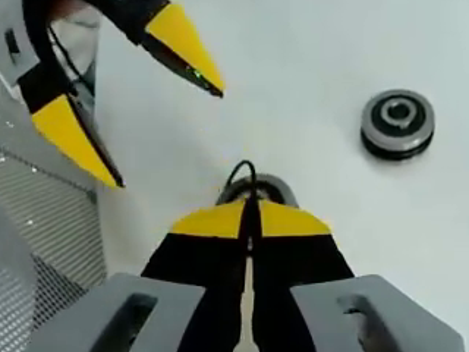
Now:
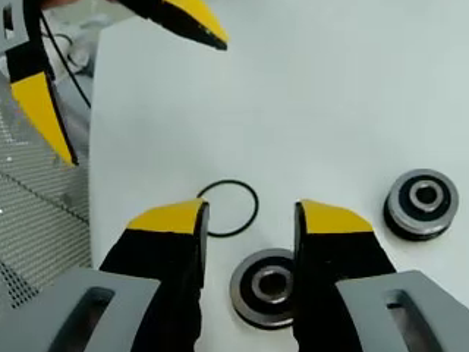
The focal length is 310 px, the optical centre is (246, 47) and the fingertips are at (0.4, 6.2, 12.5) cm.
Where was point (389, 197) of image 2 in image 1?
[363, 118]
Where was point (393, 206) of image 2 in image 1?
[365, 124]
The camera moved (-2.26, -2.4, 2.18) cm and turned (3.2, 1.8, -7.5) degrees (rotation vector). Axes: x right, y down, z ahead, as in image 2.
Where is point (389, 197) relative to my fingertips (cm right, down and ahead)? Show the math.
Same point in image 1: (363, 118)
Lens distortion: too large to triangulate
Depth by eye ≈ 14.3 cm
Right of the camera ≈ 7.8 cm
Down from the camera ≈ 8.2 cm
From the fingertips = (right, down, depth) − fingertips = (7.8, 8.2, 14.3) − (0.4, 6.2, 12.5) = (7.4, 2.0, 1.8) cm
Between the fingers? no
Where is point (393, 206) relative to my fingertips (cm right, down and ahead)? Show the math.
Same point in image 1: (365, 124)
Lens distortion: too large to triangulate
Depth by eye ≈ 13.5 cm
Right of the camera ≈ 7.7 cm
Down from the camera ≈ 8.3 cm
From the fingertips = (right, down, depth) − fingertips = (7.7, 8.3, 13.5) − (0.4, 6.2, 12.5) = (7.3, 2.1, 1.0) cm
Between the fingers? no
